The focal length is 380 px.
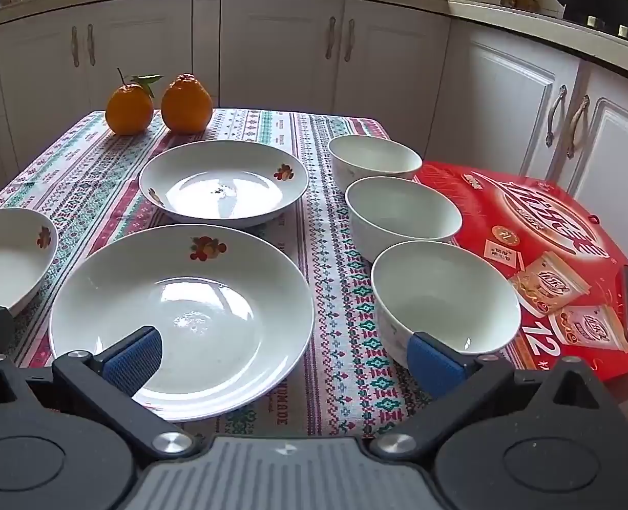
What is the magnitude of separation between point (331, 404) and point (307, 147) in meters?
0.409

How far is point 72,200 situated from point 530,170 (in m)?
0.904

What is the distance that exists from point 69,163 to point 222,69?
78.5cm

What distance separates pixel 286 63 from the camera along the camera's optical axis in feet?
3.610

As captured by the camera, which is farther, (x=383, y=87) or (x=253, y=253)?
(x=383, y=87)

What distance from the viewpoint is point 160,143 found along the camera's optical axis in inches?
20.09

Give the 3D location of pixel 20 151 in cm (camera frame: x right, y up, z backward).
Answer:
(-110.4, 38.9, -109.0)

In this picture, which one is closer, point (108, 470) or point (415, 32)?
point (108, 470)

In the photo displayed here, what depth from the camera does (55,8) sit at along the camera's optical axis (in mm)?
806

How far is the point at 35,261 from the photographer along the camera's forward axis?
0.281m

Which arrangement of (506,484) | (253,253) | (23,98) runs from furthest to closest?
(23,98), (253,253), (506,484)

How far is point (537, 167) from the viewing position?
0.759m

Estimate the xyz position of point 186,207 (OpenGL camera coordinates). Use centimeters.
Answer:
(-13.2, 5.0, -38.0)

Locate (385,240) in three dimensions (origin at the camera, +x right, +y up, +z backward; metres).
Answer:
(0.057, 0.011, -0.301)

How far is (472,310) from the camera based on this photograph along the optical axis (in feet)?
0.905

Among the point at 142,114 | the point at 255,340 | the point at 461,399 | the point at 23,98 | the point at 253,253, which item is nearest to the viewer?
the point at 461,399

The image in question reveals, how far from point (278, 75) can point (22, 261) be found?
1.037 metres

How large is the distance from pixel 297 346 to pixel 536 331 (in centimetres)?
24.4

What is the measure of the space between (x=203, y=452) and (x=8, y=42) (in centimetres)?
147.5

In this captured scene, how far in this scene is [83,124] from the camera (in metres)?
0.558

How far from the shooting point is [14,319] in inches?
9.25

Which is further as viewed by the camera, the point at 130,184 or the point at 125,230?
the point at 130,184

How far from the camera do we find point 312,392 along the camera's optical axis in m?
0.234
